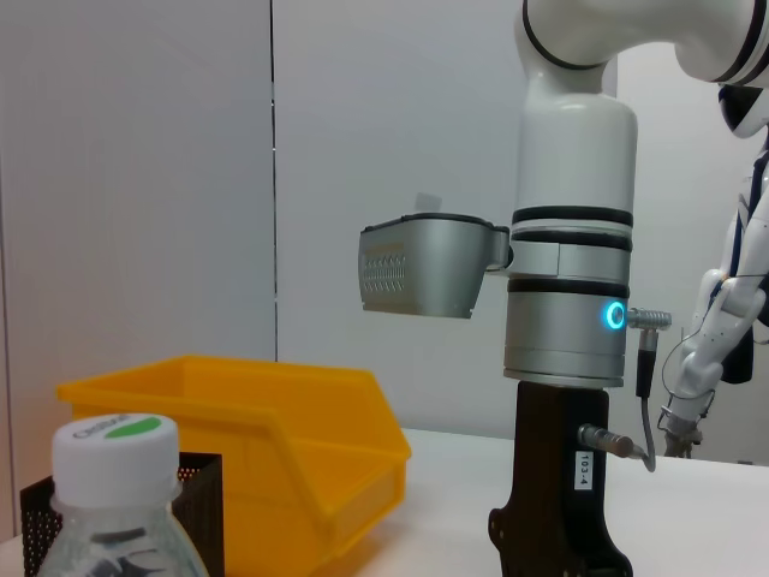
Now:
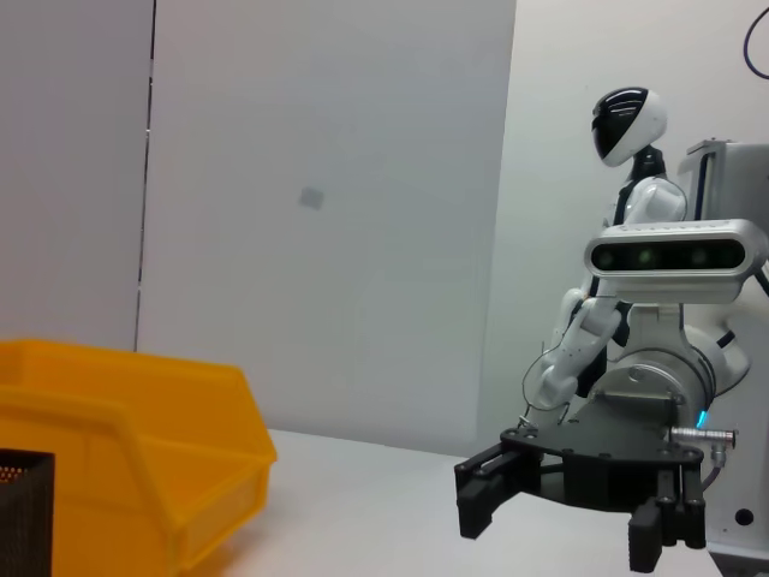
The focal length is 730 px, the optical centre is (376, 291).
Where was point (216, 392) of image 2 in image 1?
[352, 395]
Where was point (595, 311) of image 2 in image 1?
[736, 292]
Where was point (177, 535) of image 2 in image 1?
[327, 525]
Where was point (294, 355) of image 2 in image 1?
[422, 356]
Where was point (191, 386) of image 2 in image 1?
[329, 391]
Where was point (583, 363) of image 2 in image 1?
[727, 347]
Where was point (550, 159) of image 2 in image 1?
[676, 135]
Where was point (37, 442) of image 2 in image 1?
[206, 446]
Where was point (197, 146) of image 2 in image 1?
[318, 166]
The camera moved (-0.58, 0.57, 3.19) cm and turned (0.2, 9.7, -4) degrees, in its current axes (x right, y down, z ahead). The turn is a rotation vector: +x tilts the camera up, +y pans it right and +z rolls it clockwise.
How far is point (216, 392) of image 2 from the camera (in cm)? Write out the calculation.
In image 1: (352, 395)
Lens distortion: small
Without the rotation = (352, 395) rotated by (-0.2, -9.7, 4) degrees = (219, 393)
Shift in x = 219 - 216 = 3 px, too small to triangulate
Estimated depth ~ 52.6 cm
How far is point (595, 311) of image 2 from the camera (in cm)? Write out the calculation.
In image 1: (736, 292)
Lens distortion: small
Without the rotation = (736, 292) rotated by (-0.2, -9.7, 4) degrees = (592, 314)
Shift in x = 592 - 595 = -3 px, too small to triangulate
Estimated depth ~ 186.4 cm
